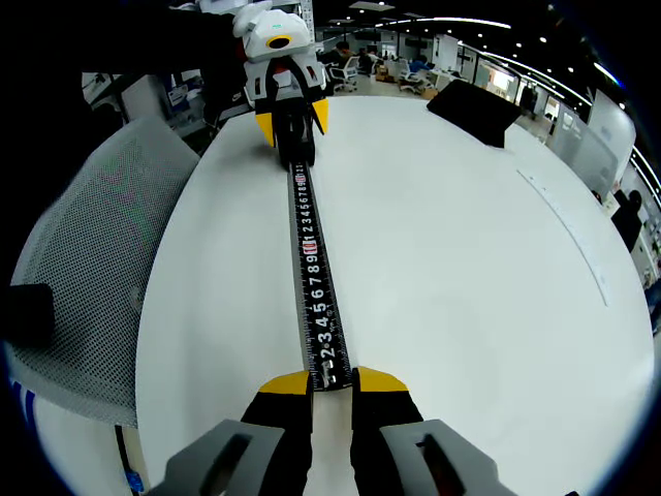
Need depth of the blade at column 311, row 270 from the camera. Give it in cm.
15.9 centimeters
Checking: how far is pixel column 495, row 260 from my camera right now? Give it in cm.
16.2 centimeters
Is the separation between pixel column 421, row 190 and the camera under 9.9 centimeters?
no
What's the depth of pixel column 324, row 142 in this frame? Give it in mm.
297 millimeters
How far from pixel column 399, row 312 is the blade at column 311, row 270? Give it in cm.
7.0 centimeters
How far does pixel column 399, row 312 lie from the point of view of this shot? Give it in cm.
14.5 centimeters
